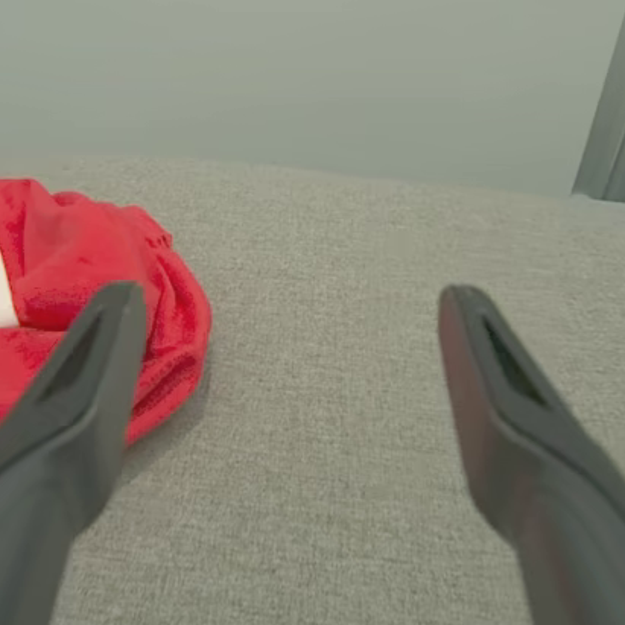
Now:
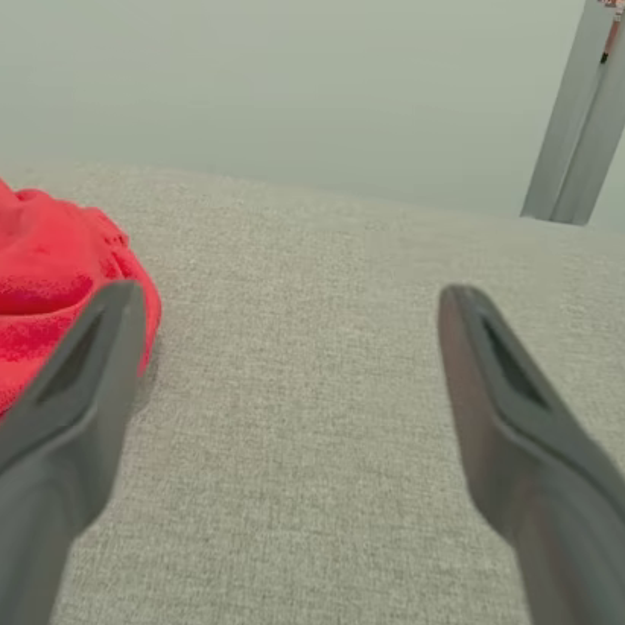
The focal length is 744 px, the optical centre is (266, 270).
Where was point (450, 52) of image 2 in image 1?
[496, 24]
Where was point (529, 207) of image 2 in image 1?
[581, 183]
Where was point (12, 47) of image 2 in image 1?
[42, 38]
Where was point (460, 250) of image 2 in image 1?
[521, 237]
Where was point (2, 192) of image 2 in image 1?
[40, 196]
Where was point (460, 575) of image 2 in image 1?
hidden
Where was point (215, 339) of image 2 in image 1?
[268, 345]
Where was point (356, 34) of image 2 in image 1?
[396, 9]
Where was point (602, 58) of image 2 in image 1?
out of view
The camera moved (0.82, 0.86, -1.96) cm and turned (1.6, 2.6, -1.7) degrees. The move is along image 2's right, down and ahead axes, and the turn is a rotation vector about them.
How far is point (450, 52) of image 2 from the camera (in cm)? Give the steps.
Match in image 1: (496, 24)
Lens distortion: small
Without the rotation = (496, 24) rotated by (-1.6, -2.6, 1.7) degrees = (464, 56)
Disparity in x = 464 − 450 = 14 px
Pixels from centre = 464 − 266 = 198 px
Depth = (focal length × move right − pixels from centre × move ahead) ÷ disparity = (744 × 0.82 − 198 × (-1.96)) ÷ 14 = (610.08 − (-388.08)) ÷ 14 = 998.16 ÷ 14 = 71.3 cm
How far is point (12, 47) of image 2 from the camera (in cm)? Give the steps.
Match in image 1: (42, 38)
Lens distortion: small
Without the rotation = (42, 38) rotated by (-1.6, -2.6, 1.7) degrees = (13, 50)
Disparity in y = 50 − 47 = 3 px, too small to triangulate
Depth ≈ 75.9 cm
